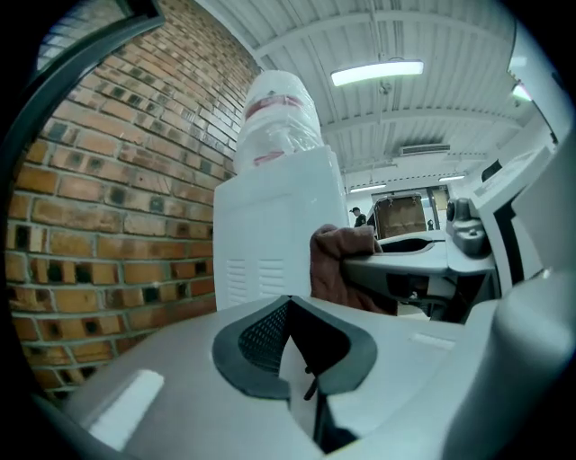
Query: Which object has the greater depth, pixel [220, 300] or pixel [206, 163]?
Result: Pixel [206, 163] is farther.
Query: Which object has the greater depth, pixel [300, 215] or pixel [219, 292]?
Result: Pixel [219, 292] is farther.
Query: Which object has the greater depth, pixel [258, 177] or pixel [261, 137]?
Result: Pixel [261, 137] is farther.
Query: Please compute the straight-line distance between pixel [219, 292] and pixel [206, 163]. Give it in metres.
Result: Roughly 0.444 metres.
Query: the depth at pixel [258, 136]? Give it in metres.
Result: Approximately 0.283 metres.
